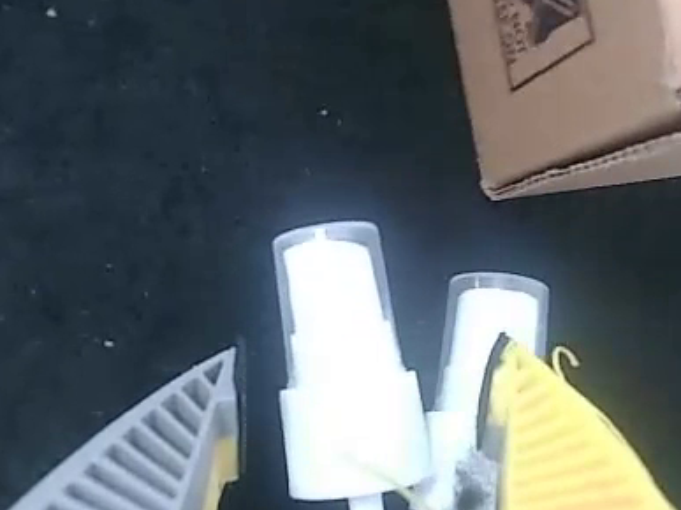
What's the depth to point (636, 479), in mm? About 99 mm from the camera.
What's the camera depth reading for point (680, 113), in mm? It's about 122 mm away.
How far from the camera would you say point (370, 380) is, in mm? Maybe 137 mm.
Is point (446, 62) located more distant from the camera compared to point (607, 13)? Yes.
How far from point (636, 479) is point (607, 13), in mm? I'd say 76 mm.
